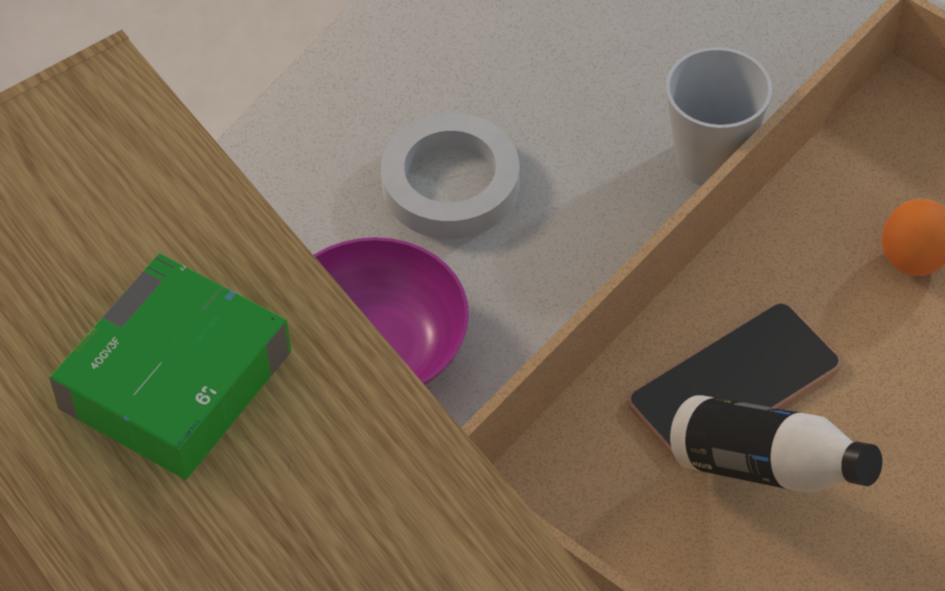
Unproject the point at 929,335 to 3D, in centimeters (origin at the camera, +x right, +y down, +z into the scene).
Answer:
(36.0, 3.1, 186.6)

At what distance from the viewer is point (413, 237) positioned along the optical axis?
193.6cm

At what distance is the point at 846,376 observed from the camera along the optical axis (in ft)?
6.05

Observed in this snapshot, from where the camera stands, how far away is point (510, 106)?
2016 millimetres

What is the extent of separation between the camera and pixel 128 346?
105.9 cm

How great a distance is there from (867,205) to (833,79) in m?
0.11

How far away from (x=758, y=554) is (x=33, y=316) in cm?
79.3

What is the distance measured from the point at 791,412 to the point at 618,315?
7.60 inches

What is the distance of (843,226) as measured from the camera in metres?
1.93

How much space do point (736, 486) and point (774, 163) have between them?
303 millimetres

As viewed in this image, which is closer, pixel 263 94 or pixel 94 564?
pixel 94 564

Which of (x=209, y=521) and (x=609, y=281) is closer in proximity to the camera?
(x=209, y=521)

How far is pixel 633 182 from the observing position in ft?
6.45

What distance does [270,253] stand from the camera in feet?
3.68

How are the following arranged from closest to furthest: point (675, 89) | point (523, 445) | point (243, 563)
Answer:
point (243, 563)
point (523, 445)
point (675, 89)

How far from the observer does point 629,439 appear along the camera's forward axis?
1.81 meters

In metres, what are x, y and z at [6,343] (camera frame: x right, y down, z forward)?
(-0.216, 0.022, 1.095)
